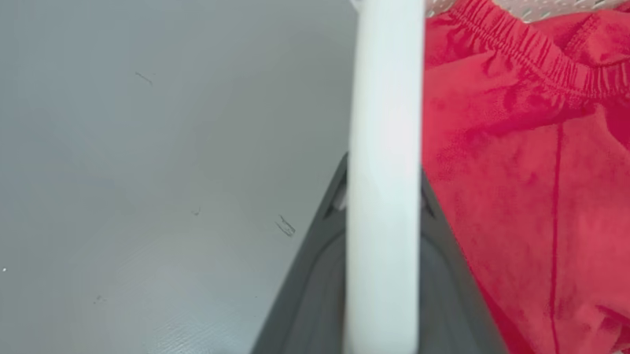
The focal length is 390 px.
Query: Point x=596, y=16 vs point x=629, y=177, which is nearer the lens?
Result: point x=629, y=177
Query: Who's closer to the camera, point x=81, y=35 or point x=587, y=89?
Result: point x=587, y=89
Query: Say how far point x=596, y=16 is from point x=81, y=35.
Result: 25.9 cm
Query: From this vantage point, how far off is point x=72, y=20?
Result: 22.2 cm
